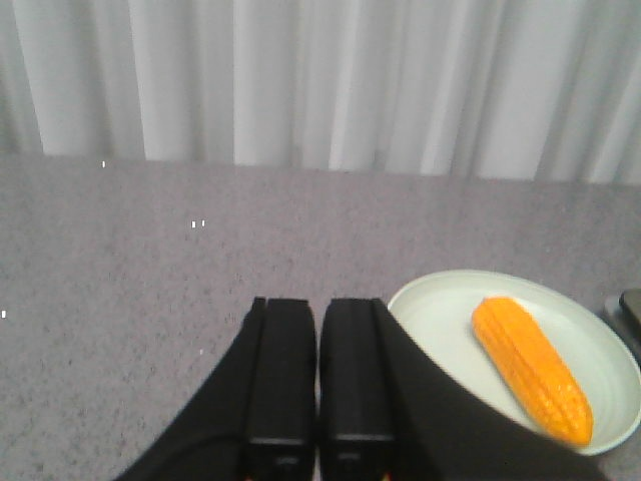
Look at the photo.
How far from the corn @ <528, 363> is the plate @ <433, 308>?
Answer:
10.9 cm.
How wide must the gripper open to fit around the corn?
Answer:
4.3 cm.
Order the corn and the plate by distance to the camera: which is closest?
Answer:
The corn.
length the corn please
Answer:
13.1 cm.
